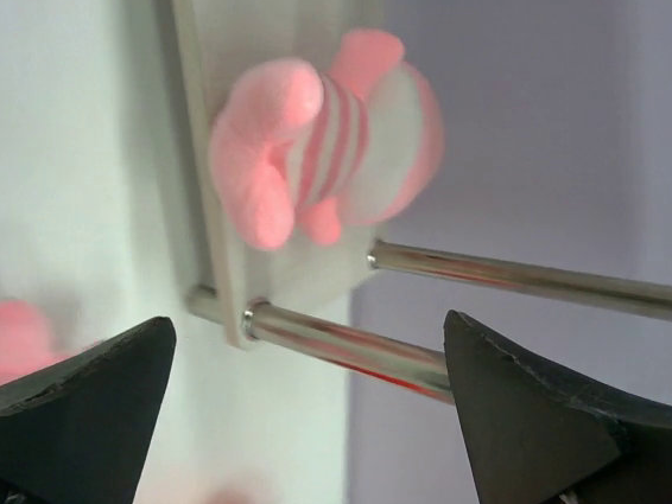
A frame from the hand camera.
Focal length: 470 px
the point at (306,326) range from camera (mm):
297
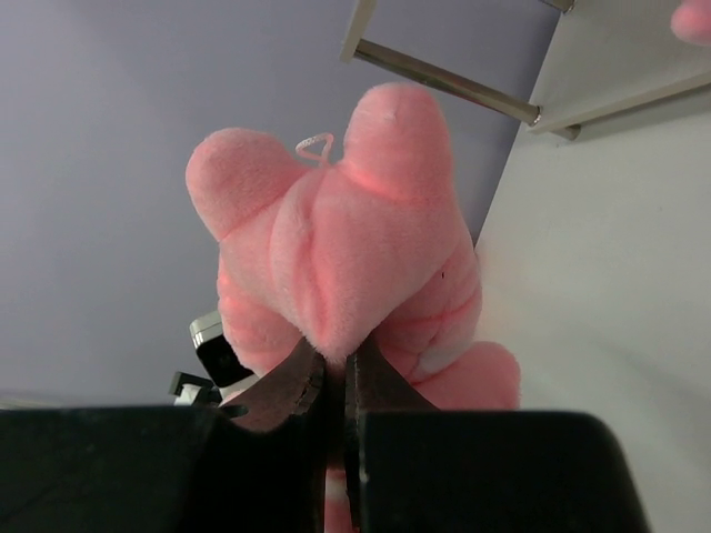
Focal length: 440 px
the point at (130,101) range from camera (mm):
717
